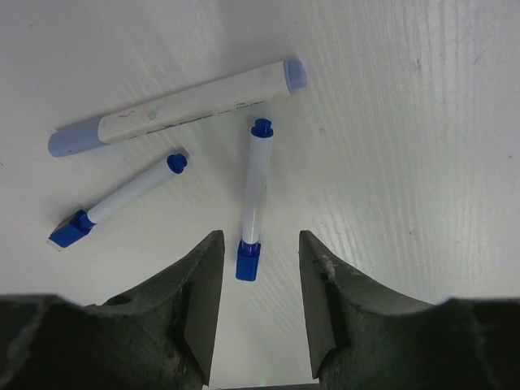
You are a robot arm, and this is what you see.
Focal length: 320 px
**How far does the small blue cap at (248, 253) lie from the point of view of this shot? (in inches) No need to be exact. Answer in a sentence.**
Seen from the camera, the small blue cap at (248, 253) lies at a depth of 7 inches.

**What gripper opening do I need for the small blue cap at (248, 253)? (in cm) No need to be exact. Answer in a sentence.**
Edge to edge, the small blue cap at (248, 253) spans 1 centimetre.

